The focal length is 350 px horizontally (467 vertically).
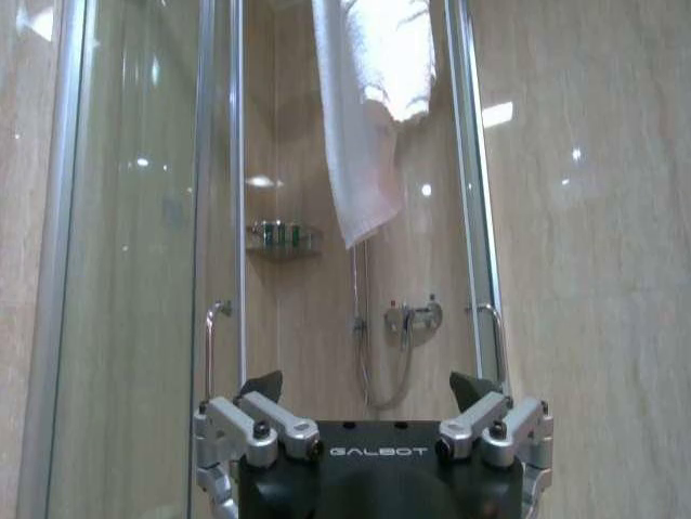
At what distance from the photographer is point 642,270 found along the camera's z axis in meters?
0.994

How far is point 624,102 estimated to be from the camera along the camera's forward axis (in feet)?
3.508

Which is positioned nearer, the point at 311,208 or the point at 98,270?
the point at 98,270

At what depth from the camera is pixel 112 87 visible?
2.702ft

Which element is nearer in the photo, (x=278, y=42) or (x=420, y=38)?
(x=420, y=38)

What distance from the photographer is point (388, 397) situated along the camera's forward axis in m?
1.225

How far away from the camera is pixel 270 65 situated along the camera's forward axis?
61.68 inches

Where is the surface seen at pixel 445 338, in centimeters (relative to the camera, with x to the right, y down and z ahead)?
(33.5, 19.8, 117.8)

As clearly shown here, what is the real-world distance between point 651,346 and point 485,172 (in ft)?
1.989

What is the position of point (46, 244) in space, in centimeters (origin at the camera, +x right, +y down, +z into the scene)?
(-61.5, -2.3, 73.5)

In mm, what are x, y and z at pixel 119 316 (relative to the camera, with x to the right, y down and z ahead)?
(-474, 91, 747)

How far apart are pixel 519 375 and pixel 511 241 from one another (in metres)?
0.317

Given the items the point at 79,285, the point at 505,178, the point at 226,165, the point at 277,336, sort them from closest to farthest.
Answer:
the point at 226,165, the point at 79,285, the point at 505,178, the point at 277,336

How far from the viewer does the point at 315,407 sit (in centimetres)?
133.5

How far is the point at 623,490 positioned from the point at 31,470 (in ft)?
4.443

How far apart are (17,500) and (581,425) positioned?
4.281 feet

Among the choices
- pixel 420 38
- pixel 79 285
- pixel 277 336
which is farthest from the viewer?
pixel 277 336

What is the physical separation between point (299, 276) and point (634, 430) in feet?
3.665

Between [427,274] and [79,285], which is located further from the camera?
[427,274]

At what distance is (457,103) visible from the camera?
89.4 cm

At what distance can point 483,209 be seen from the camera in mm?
833

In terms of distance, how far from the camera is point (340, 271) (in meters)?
1.366

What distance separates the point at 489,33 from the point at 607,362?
891mm
